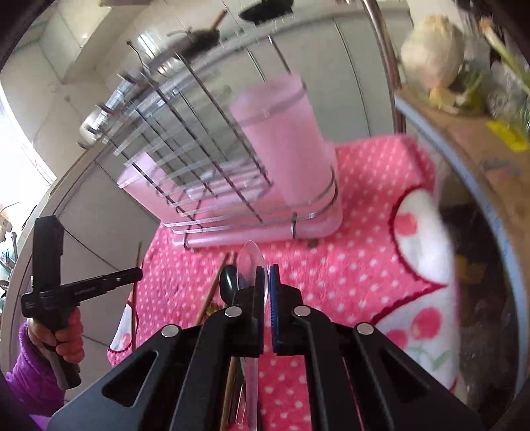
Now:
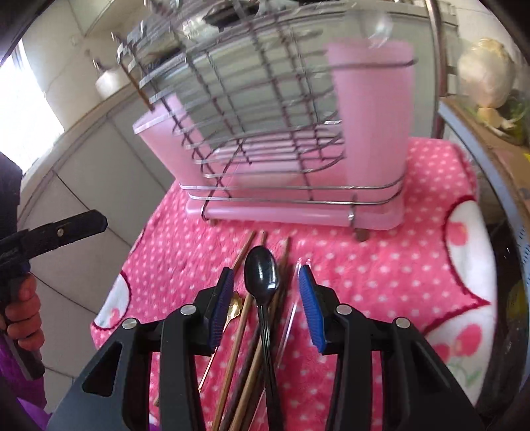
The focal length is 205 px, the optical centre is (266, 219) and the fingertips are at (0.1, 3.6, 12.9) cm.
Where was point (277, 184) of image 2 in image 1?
[233, 213]
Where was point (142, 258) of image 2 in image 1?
[144, 288]
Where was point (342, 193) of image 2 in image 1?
[282, 213]
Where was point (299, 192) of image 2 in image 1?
[251, 217]
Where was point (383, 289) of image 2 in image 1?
[331, 287]
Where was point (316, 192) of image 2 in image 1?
[262, 216]
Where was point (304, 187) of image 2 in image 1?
[253, 213]
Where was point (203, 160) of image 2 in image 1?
[175, 203]
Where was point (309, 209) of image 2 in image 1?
[263, 229]
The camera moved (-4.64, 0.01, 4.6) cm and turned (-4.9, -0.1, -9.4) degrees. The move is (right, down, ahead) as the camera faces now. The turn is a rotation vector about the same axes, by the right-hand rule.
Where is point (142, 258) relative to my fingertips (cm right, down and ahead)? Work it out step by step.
Match in image 1: (144, 288)
Lens distortion: too large to triangulate
Depth by eye ≈ 28.2 cm
Right of the camera ≈ -20.0 cm
Down from the camera ≈ 6.4 cm
From the fingertips = (right, down, depth) - fingertips = (-20.0, 6.4, 28.2) - (0.1, 3.6, 12.9) = (-20.1, 2.8, 15.3) cm
Between the fingers? no
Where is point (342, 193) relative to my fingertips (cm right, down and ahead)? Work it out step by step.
Match in image 1: (282, 213)
Lens distortion: small
With the camera's turn undone = (282, 213) rotated by (4.9, 0.1, 9.4) degrees = (285, 198)
Parallax in x = 285 - 342 = -57 px
Pixels from centre = 285 - 266 = 19 px
Depth = (focal length · move right - pixels from centre · move ahead) / parallax = (205 · (-4.64) - 19 · 4.6) / (-57) = (-951.2 - 87.4) / (-57) = -1038.6 / (-57) = 18.2 cm
Right of the camera ≈ 7.1 cm
Down from the camera ≈ -2.4 cm
From the fingertips = (right, down, depth) - fingertips = (7.1, -2.4, 18.2) - (0.1, 3.6, 12.9) = (7.0, -6.0, 5.3) cm
Between the fingers? no
